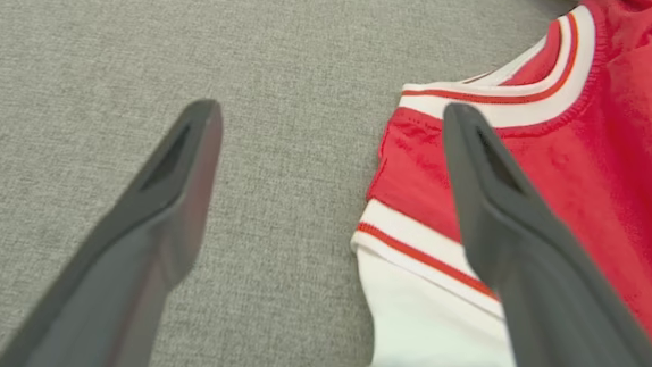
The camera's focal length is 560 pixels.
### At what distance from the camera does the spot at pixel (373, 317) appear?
Around 7.3 in.

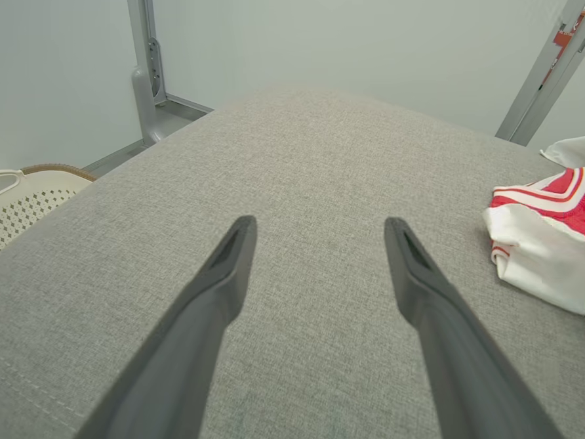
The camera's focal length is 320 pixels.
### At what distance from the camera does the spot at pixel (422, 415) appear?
Around 6.5 in.

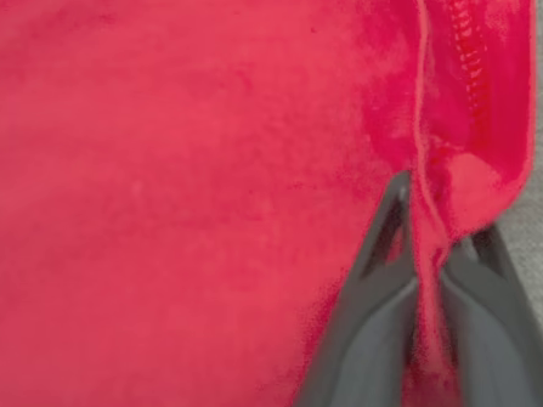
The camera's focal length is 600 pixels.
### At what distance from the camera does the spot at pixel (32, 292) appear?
Around 4.9 in.

